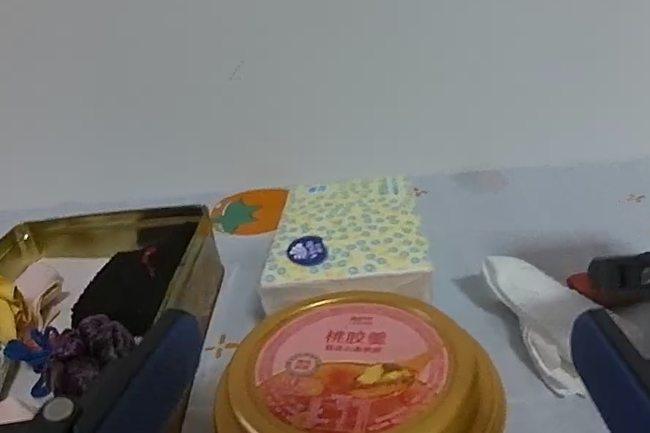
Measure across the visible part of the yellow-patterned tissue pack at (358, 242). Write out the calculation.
Actual span: about 8.9 cm
Endpoints: (268, 251), (426, 237)
Span in pixels = sqrt((426 - 268)^2 + (251 - 237)^2) = 159 px
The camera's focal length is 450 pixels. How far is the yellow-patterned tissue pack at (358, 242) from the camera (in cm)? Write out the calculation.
Distance = focal length * actual span / span in pixels = 450 * 8.9 / 159 = 25.2 cm
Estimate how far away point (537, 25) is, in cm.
41.1
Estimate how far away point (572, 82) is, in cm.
43.8
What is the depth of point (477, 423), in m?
0.142
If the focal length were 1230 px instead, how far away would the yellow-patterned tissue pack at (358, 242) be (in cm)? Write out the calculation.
Distance = focal length * actual span / span in pixels = 1230 * 8.9 / 159 = 68.8 cm
